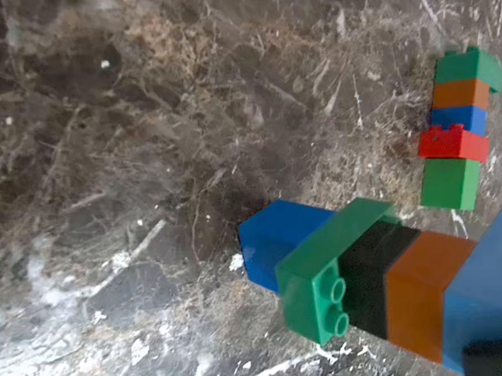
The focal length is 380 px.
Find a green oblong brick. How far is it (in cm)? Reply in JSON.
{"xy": [306, 273], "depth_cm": 14.7}
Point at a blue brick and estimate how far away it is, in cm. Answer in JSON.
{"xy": [272, 233], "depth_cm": 17.9}
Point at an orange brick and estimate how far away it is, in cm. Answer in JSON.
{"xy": [428, 265], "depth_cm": 13.4}
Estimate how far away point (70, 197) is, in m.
0.139
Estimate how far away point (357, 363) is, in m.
0.296
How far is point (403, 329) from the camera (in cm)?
14.0
